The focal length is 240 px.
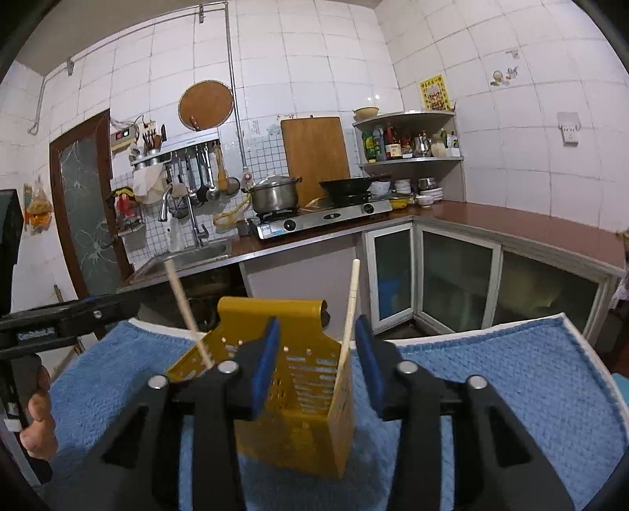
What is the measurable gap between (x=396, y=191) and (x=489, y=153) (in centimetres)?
73.1

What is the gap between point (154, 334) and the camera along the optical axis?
447 millimetres

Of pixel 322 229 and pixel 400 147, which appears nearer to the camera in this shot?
pixel 322 229

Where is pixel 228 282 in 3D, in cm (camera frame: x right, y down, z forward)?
(-40.8, 11.5, 109.3)

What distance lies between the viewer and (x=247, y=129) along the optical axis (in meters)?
1.35

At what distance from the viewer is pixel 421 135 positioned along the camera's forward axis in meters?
1.33

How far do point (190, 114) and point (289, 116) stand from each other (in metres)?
0.67

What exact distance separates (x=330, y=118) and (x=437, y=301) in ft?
4.50

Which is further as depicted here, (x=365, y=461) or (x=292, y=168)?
(x=292, y=168)

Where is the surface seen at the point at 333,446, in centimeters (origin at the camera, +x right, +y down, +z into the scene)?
(1.3, 13.1, 13.0)

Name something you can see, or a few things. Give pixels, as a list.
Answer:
- perforated gold caddy (291, 397)

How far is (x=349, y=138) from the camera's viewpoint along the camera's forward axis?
1.58 meters

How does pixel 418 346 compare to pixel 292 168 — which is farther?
pixel 292 168

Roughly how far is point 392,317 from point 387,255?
398 millimetres

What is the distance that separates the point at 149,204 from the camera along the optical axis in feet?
4.12

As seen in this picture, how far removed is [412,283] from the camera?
133.5 centimetres

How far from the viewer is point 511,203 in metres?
1.06

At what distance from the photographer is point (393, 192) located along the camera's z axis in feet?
5.33
